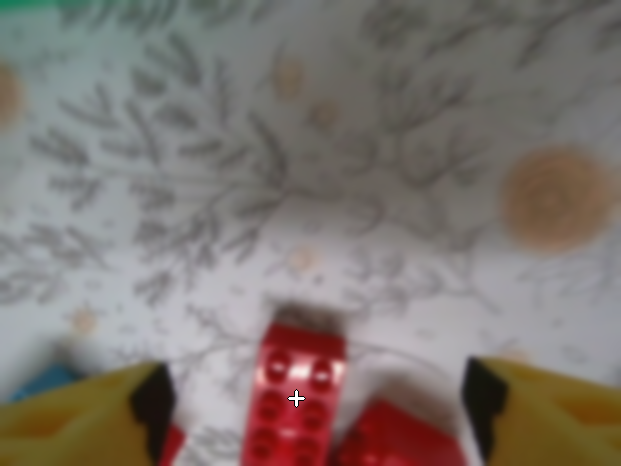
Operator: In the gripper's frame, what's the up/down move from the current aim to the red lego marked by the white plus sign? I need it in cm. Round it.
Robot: down: 4 cm
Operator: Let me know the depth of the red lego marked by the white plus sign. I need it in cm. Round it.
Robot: 14 cm
